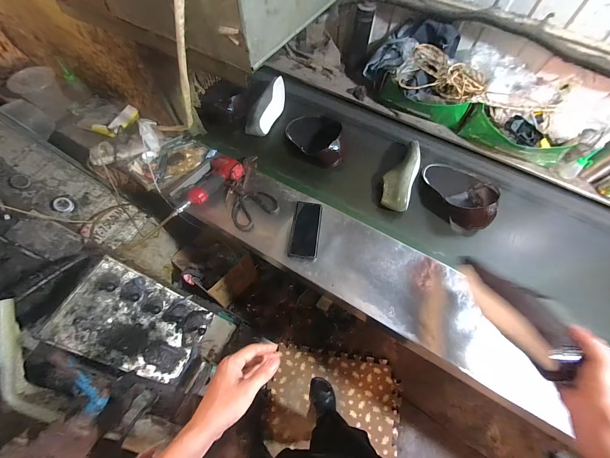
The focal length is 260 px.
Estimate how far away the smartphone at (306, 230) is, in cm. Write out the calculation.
Opposite edges: (309, 202), (300, 258)
True span parallel to the image plane ≈ 15.9 cm
Span in pixels = √((309 − 300)² + (258 − 202)²) = 57 px
Depth = focal length × true span ÷ span in pixels = 260 × 15.9 ÷ 57 = 72.5 cm
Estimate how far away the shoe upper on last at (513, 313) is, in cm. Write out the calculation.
Opposite edges: (461, 256), (575, 376)
True span parallel to the image plane ≈ 33.7 cm
Span in pixels = √((575 − 461)² + (376 − 256)²) = 166 px
Depth = focal length × true span ÷ span in pixels = 260 × 33.7 ÷ 166 = 52.8 cm
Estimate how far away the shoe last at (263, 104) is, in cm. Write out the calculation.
Opposite edges: (282, 78), (245, 133)
True span parallel to the image plane ≈ 24.9 cm
Span in pixels = √((282 − 245)² + (133 − 78)²) = 66 px
Depth = focal length × true span ÷ span in pixels = 260 × 24.9 ÷ 66 = 98.1 cm
